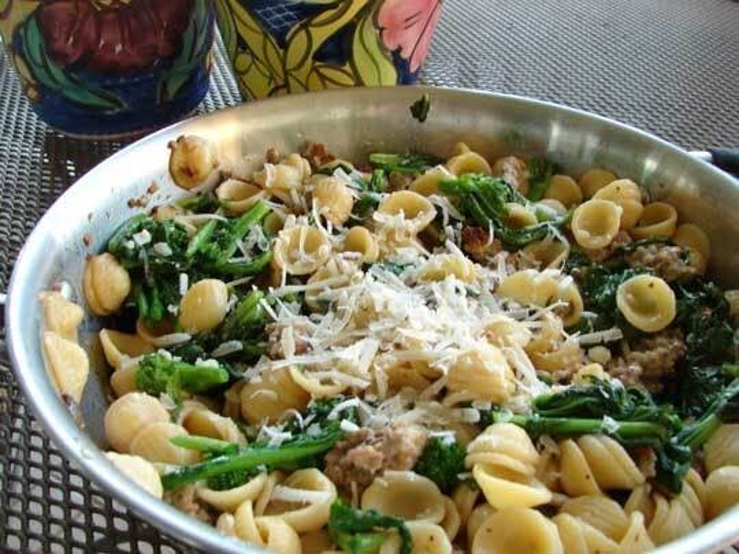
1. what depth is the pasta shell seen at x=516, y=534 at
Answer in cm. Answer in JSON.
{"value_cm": 41.3}
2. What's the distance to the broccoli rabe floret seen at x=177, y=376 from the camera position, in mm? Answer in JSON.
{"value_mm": 463}
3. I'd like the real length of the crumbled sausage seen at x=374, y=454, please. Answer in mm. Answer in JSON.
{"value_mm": 33}
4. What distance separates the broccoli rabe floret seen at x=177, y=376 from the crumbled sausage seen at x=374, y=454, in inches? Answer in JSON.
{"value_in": 3.2}
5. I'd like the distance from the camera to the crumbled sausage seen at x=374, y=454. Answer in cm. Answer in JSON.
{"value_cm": 42.3}
